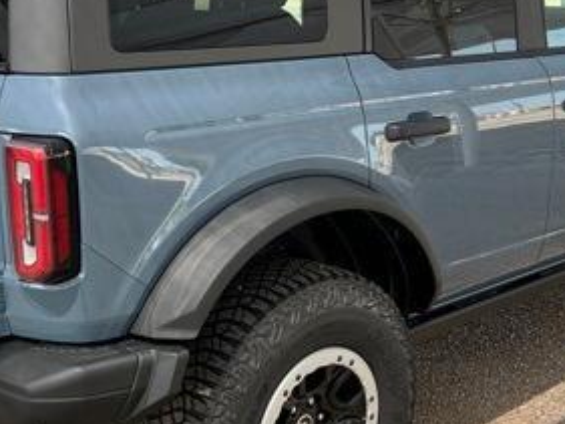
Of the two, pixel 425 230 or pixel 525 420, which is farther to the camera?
pixel 525 420

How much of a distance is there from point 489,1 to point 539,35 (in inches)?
10.4

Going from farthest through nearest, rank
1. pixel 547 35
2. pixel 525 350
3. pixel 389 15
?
pixel 525 350, pixel 547 35, pixel 389 15

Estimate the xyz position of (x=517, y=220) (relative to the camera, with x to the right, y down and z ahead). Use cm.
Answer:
(78, 3, 322)

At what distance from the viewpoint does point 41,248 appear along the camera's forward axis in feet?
6.87

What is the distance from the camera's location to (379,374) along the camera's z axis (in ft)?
8.75

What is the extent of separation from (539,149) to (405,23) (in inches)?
27.6

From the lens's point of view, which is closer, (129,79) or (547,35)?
(129,79)

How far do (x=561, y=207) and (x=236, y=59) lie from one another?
153 cm

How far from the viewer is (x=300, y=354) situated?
95.7 inches

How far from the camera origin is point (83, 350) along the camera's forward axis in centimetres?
218

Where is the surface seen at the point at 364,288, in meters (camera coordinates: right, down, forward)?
(0.22, 0.21, 2.61)

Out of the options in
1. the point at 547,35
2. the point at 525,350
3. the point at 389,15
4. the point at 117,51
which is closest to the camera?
the point at 117,51

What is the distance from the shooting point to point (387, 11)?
280cm

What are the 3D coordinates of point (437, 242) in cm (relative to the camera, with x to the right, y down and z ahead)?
(47, 9, 294)

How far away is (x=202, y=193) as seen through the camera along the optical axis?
89.9 inches

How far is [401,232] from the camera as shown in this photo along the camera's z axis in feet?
9.28

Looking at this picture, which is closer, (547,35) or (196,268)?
(196,268)

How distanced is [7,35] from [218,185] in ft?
1.97

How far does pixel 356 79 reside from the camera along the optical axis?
8.71 ft

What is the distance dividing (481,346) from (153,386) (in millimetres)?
2279

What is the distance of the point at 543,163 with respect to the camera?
3246mm

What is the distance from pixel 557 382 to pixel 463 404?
454 millimetres
